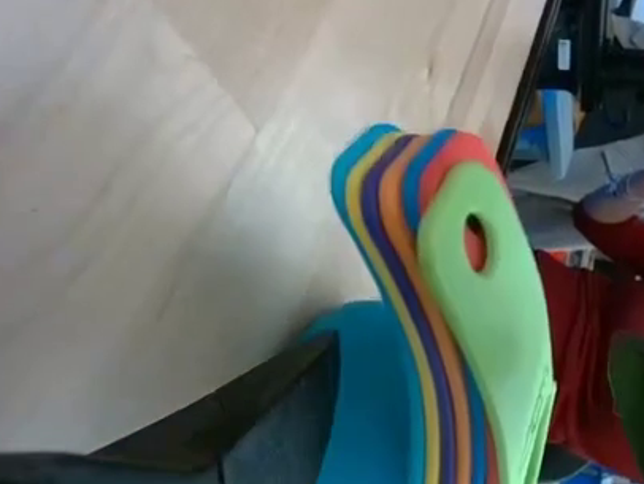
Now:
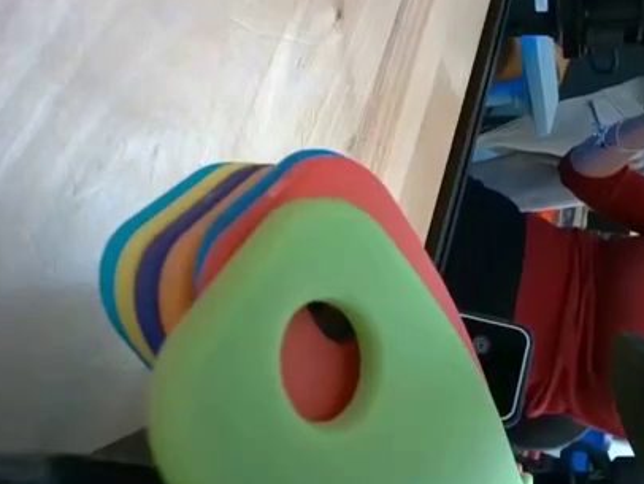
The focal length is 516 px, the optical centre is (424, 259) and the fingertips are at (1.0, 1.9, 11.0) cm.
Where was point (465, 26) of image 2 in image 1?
[508, 78]
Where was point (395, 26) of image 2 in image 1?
[462, 78]
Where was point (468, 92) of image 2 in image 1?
[504, 133]
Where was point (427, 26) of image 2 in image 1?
[483, 78]
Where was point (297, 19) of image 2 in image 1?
[406, 76]
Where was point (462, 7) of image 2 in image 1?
[508, 62]
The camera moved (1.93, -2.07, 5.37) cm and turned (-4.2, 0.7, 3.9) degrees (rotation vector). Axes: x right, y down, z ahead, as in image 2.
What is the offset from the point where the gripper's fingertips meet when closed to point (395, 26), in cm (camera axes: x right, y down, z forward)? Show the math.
Same point in image 1: (462, 78)
Lens distortion: small
Without the rotation = (462, 78) rotated by (4.2, -0.7, -3.9) degrees = (443, 32)
Shift in x = 443 - 395 = 48 px
Pixels from centre = 443 - 424 = 19 px
Depth = (focal length × move right - pixels from centre × move ahead) / shift = (516 × 1.93 - 19 × 5.37) / 48 = (995.88 - 102.03) / 48 = 893.85 / 48 = 18.6 cm
Right of the camera = (x - centre x) × depth / focal length = (395 - 424) × 18.6 / 516 = -1.0 cm
Down from the camera = (y - centre y) × depth / focal length = (26 - 259) × 18.6 / 516 = -8.4 cm
Offset = (right, down, depth) - fingertips = (-1.0, -8.4, 18.6) - (1.0, 1.9, 11.0) = (-2.0, -10.3, 7.6) cm
If I closed now, would that point be between the fingertips? no
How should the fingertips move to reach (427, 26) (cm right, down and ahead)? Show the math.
Same point in image 1: (483, 78)
Lens distortion: small
Without the rotation = (483, 78) rotated by (4.2, -0.7, -3.9) degrees = (464, 31)
Shift in x = 464 - 427 = 37 px
Pixels from centre = 464 - 424 = 40 px
Depth = (focal length × move right - pixels from centre × move ahead) / shift = (516 × 1.93 - 40 × 5.37) / 37 = (995.88 - 214.8) / 37 = 781.08 / 37 = 21.1 cm
Right of the camera = (x - centre x) × depth / focal length = (427 - 424) × 21.1 / 516 = 0.1 cm
Down from the camera = (y - centre y) × depth / focal length = (26 - 259) × 21.1 / 516 = -9.5 cm
Offset = (right, down, depth) - fingertips = (0.1, -9.5, 21.1) - (1.0, 1.9, 11.0) = (-0.9, -11.4, 10.1) cm
If I closed now, would that point be between the fingertips? no
